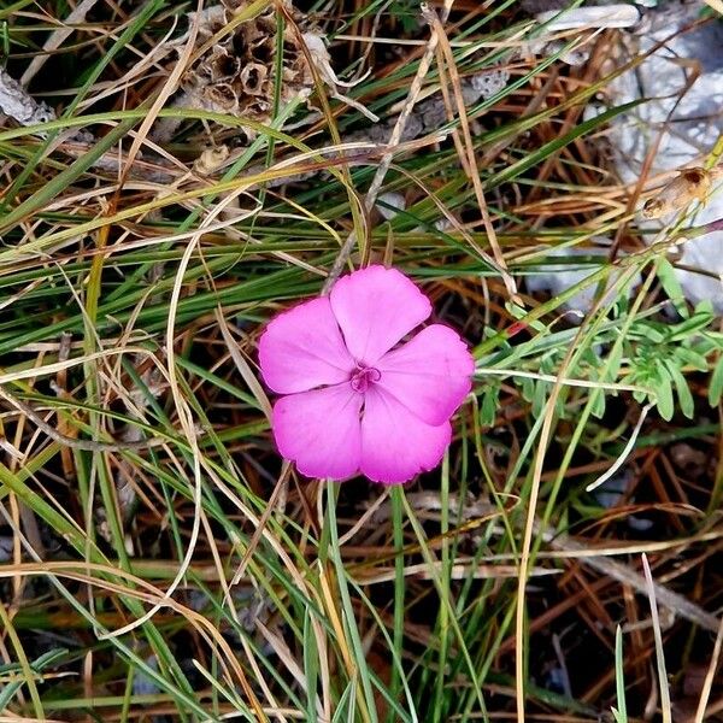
What's the grasp width for the flower petal at pixel (398, 440)? Measure in centimeters. Just the number. Answer: 1.1
Tell me the distance from the viewpoint to the dried seed head at pixel (680, 193). Measure in centimeters. Just the number. Answer: 14.9
What's the range from the camera to the pink flower at pixel (363, 380)? Measure in centimeters. Just the number. Answer: 15.9
Determine the physical width of the pink flower at pixel (363, 380). Measure in centimeters. Just the number. Answer: 2.5
Find the distance between the dried seed head at pixel (680, 193) and the green leaf at pixel (672, 286). Measure in centimeters. Just the number. Answer: 2.2
